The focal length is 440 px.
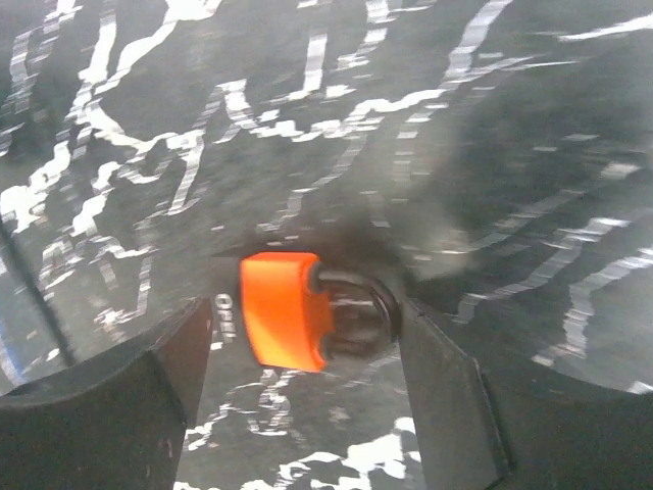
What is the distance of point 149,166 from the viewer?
0.20 meters

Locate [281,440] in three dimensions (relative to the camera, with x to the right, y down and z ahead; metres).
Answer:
(-0.021, 0.091, 0.203)

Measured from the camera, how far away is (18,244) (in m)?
0.28

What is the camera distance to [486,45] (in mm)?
122

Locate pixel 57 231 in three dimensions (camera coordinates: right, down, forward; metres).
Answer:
(-0.158, -0.008, 0.252)

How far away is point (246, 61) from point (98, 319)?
17.9 centimetres

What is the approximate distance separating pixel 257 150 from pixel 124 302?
12.8 centimetres

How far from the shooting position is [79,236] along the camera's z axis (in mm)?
242

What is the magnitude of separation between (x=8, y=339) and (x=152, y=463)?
0.31 m

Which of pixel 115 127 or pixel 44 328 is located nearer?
pixel 115 127

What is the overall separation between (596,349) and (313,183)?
102mm

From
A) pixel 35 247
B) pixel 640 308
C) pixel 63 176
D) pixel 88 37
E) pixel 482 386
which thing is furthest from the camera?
pixel 35 247

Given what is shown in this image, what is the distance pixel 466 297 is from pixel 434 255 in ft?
0.06

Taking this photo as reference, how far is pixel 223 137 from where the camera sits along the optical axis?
174mm

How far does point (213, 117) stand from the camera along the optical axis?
6.86 inches

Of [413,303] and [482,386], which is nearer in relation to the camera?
[482,386]

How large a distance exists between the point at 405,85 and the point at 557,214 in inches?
2.27

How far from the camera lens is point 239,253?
18.6 cm

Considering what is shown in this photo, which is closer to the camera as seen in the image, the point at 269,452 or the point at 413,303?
the point at 413,303

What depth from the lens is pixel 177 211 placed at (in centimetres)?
19.8

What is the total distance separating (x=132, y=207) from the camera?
0.700ft

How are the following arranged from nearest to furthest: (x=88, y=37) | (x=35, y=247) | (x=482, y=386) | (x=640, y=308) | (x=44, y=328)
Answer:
(x=482, y=386) < (x=640, y=308) < (x=88, y=37) < (x=35, y=247) < (x=44, y=328)

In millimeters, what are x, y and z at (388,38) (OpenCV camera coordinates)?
(18, -62, 134)
